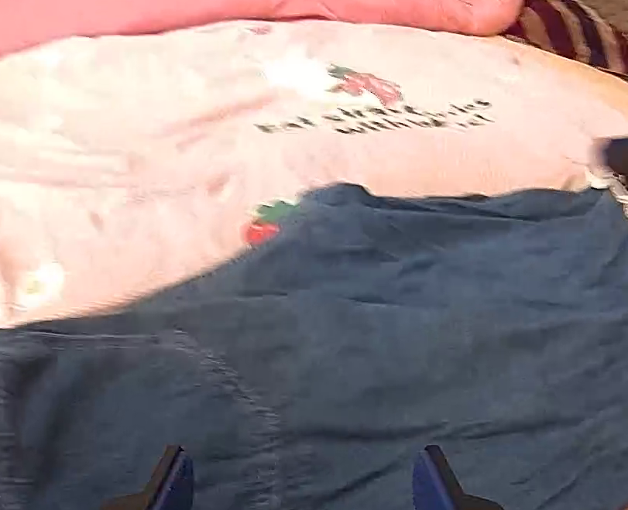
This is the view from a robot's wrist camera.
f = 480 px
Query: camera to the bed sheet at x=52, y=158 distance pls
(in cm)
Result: 35.9 cm
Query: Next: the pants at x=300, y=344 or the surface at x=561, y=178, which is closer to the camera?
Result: The pants at x=300, y=344
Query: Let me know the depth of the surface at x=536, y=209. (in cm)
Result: 31.9 cm
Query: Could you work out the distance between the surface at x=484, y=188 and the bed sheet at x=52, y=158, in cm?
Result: 35.6 cm
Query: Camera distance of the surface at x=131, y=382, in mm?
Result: 172 mm
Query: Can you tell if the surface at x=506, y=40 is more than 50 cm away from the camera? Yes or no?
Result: Yes
